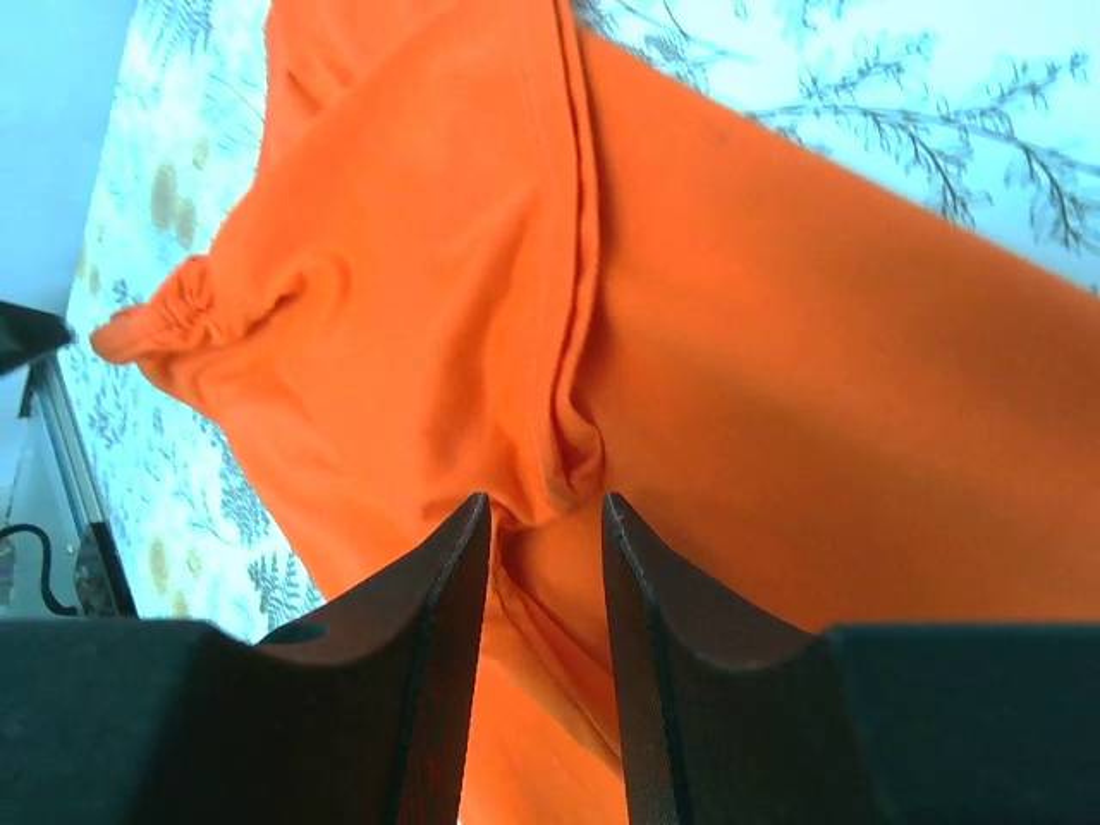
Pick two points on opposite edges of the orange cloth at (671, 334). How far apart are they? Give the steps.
Real size ≈ 16.0 cm
Endpoints: (480, 677), (781, 140)
Size in the image = √((781 - 480)² + (677 - 140)²) = 616 px
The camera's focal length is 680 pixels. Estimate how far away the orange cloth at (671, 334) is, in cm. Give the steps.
Distance from the camera = focal length × real size / size in the image = 680 × 16.0 / 616 = 17.7 cm
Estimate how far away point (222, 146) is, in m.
0.337
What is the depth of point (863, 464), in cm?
13.1
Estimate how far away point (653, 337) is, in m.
0.159
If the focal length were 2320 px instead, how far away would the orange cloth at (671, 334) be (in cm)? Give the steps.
Distance from the camera = focal length × real size / size in the image = 2320 × 16.0 / 616 = 60.3 cm
